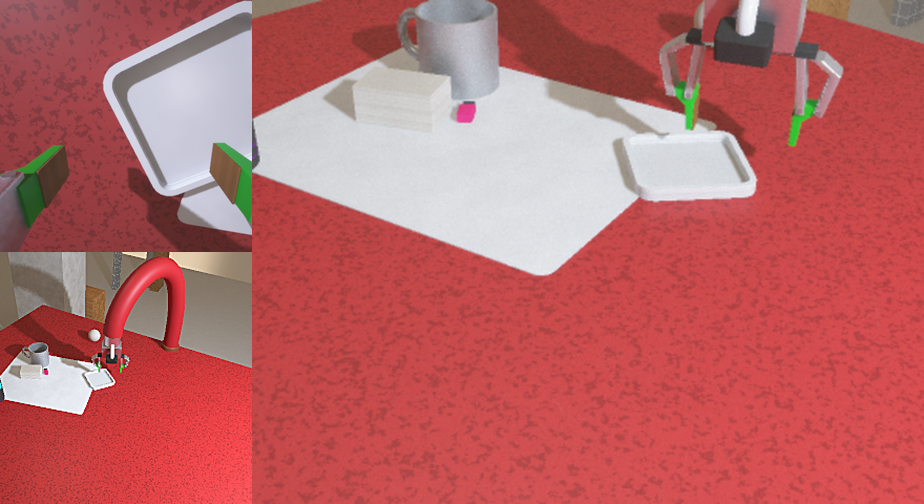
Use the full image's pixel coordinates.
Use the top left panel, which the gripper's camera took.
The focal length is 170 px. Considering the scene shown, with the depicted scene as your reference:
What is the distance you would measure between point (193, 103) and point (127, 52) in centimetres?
5.5

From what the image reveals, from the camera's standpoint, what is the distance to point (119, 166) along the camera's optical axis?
5.43 inches

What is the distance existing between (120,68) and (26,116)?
0.254 feet

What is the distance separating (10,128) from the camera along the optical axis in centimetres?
13.4

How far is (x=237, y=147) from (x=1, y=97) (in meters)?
0.173

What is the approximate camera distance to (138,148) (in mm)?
119

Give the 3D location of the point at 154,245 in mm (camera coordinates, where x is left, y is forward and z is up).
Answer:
(-29, 161, -115)

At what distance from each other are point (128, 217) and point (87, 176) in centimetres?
5.4

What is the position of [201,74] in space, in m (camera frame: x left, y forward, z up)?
(-0.049, 0.109, 0.034)

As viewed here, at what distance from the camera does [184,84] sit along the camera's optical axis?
112mm

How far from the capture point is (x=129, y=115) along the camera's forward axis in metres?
0.121

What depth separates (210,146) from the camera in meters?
0.123

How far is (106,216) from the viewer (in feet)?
0.505

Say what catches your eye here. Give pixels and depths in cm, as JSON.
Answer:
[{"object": "tray", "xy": [201, 98], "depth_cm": 11.3}]

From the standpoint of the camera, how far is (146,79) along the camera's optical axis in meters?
0.113
